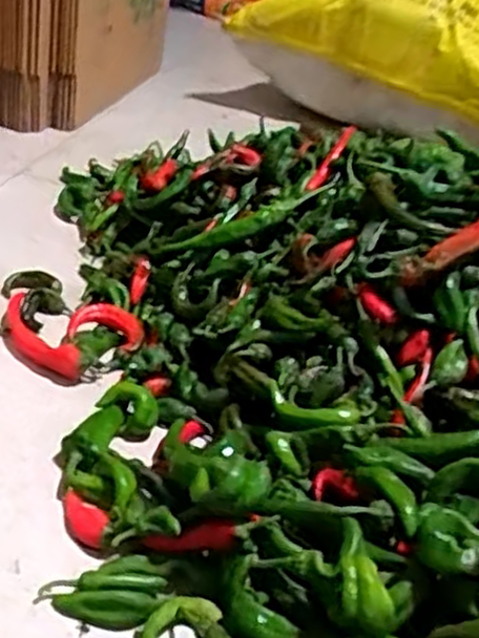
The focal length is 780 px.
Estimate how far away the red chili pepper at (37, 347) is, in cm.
74.8
